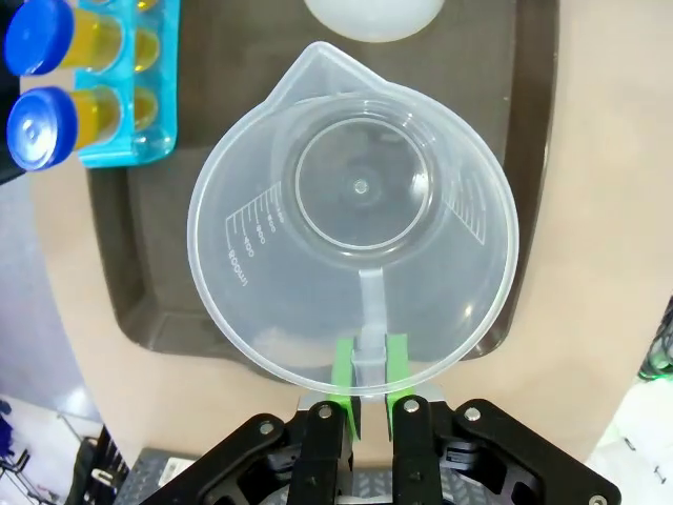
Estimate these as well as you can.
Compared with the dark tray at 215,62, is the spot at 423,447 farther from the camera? no
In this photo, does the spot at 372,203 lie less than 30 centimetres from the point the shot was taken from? yes
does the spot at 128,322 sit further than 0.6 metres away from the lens no
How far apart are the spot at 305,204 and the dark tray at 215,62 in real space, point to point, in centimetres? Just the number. 10.5
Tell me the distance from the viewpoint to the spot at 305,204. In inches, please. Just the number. 8.5
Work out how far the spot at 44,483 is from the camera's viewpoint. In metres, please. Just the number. 2.012
